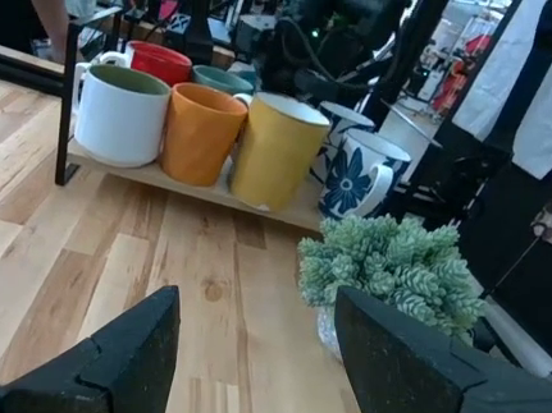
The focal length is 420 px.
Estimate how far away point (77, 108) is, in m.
0.466
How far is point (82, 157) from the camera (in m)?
0.471
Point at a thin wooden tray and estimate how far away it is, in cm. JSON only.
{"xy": [301, 215], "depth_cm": 52.9}
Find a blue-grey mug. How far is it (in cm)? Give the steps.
Location: (369, 165)
Edges: (331, 167), (389, 192)
Size in the image = √((389 - 331)² + (192 - 167)²) = 63 px
True size ≈ 7.7 cm
Distance from the camera = focal length · true size / size in the image = 420 · 7.7 / 63 = 51.3 cm
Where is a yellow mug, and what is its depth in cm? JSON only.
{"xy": [287, 125], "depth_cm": 45.1}
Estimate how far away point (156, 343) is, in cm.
8.0
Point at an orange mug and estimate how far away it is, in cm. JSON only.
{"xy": [206, 114], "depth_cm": 44.3}
